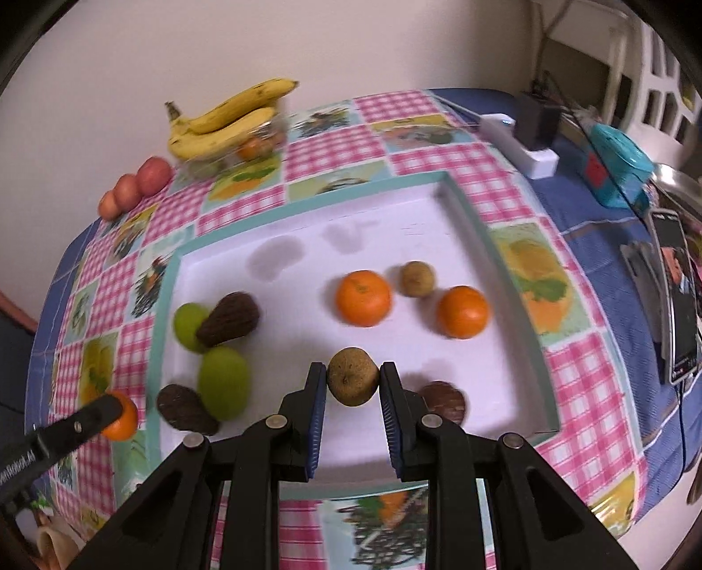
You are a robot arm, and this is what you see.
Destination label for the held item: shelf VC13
### Point 163,148 or the white power strip at 516,147, farther from camera?
Point 163,148.

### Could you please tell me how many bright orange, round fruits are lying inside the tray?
Two orange fruits.

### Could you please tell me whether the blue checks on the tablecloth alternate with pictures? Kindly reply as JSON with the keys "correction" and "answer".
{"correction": "The checks on the tablecloth are pink and white, not blue.", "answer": "Yes, the checked patches alternate with pictures."}

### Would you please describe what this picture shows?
A black gripper holds a round brown item above a pale tray of assorted fruit-like objects on a patterned tablecloth, with bananas and other items around it.

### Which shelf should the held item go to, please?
Shelf VC13.

